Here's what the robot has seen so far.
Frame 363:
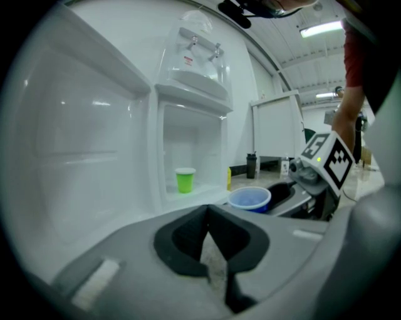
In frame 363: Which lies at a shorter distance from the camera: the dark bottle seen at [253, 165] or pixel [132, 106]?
pixel [132, 106]

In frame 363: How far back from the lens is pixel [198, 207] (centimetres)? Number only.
9.8

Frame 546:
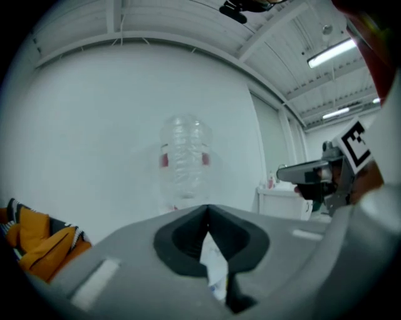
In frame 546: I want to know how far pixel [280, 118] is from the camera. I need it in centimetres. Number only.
208.7

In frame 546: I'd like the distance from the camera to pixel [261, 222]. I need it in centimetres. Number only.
6.1

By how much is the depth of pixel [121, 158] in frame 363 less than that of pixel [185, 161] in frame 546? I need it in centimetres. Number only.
26.5

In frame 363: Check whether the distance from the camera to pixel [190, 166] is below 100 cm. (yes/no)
Yes.

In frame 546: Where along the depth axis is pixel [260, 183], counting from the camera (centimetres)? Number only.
104.6

